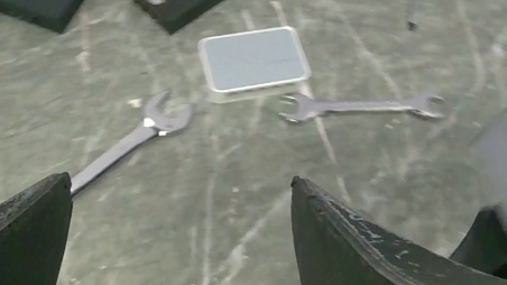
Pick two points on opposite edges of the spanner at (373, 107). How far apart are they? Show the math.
Actual size ~ 13.8 cm
Endpoints: (297, 107), (430, 107)
Size in pixels = 430 - 297 = 133 px
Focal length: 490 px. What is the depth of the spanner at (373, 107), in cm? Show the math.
Distance from the camera = focal length * actual size / size in pixels = 490 * 13.8 / 133 = 50.8 cm
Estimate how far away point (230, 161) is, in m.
0.47
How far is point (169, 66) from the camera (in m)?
0.52
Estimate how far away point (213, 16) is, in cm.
55.4
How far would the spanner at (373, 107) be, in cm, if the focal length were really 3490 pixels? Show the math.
Distance from the camera = focal length * actual size / size in pixels = 3490 * 13.8 / 133 = 362.1 cm
